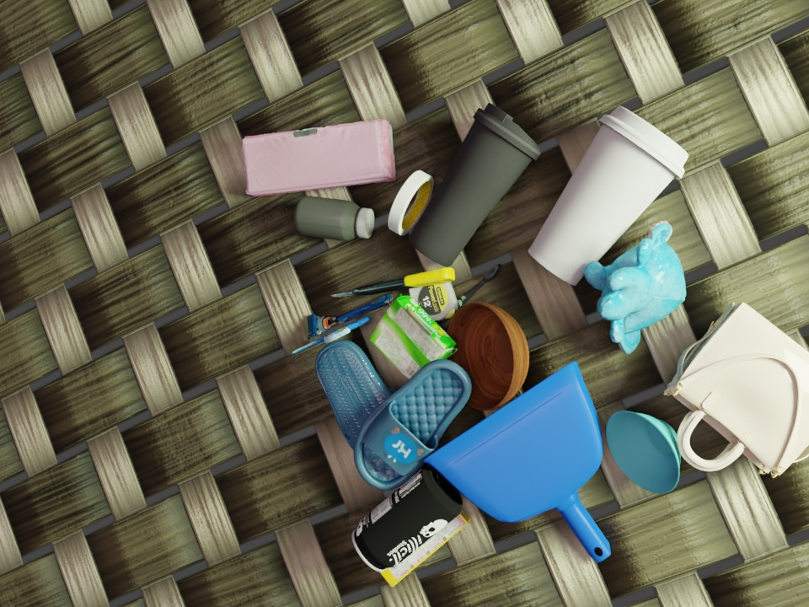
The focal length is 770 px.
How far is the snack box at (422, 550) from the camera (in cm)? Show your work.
Edge pixels: (384, 580), (469, 517)
True span across the line of sight ~ 15.2 cm
Apparent span = sqrt((469 - 384)**2 + (580 - 517)**2) = 106 px
Distance from the camera = focal length * true span / apparent span = 770 * 15.2 / 106 = 110.4 cm
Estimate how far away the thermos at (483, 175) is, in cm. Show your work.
Edge pixels: (516, 123), (415, 248)
True span across the line of sight ~ 22.4 cm
Apparent span = sqrt((516 - 415)**2 + (248 - 123)**2) = 161 px
Distance from the camera = focal length * true span / apparent span = 770 * 22.4 / 161 = 107.1 cm
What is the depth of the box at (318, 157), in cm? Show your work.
Edge pixels: (244, 167), (394, 149)
True span across the line of sight ~ 22.5 cm
Apparent span = sqrt((394 - 244)**2 + (167 - 149)**2) = 151 px
Distance from the camera = focal length * true span / apparent span = 770 * 22.5 / 151 = 114.7 cm
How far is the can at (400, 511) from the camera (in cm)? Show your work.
Edge pixels: (362, 560), (452, 484)
True span across the line of sight ~ 16.3 cm
Apparent span = sqrt((452 - 362)**2 + (560 - 484)**2) = 118 px
Distance from the camera = focal length * true span / apparent span = 770 * 16.3 / 118 = 106.4 cm
